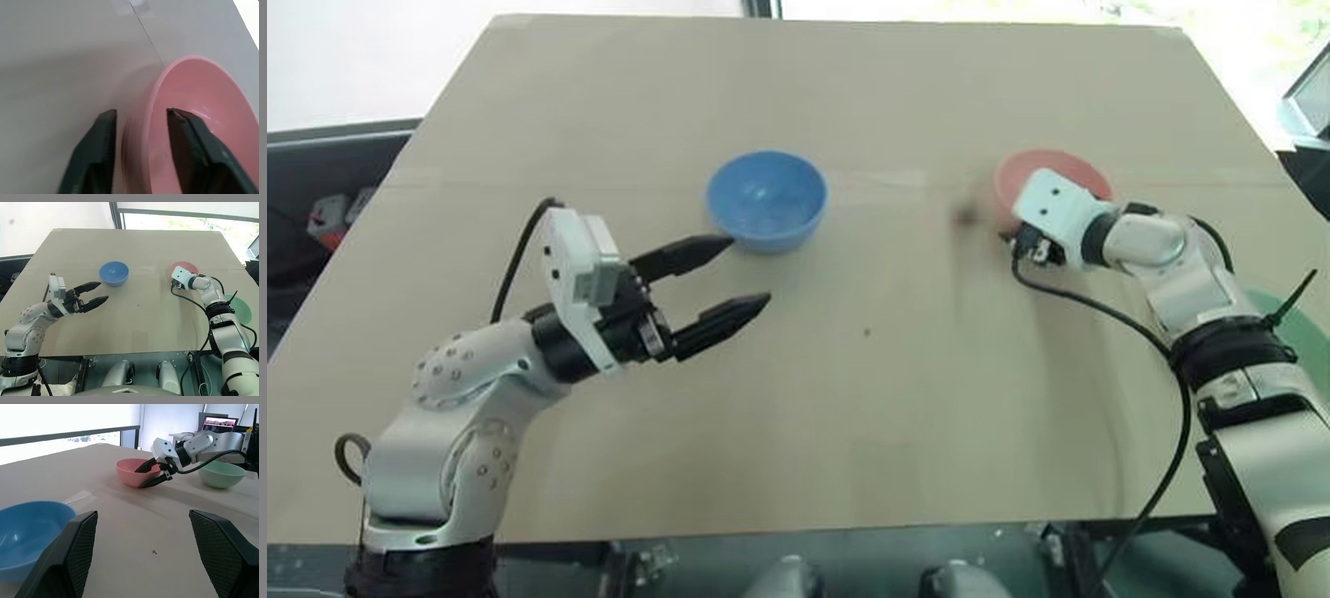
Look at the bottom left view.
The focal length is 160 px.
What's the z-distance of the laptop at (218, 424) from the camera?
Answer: 119.3 centimeters
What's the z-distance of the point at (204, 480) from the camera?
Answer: 47.4 centimeters
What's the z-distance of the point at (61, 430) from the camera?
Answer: 91.4 centimeters
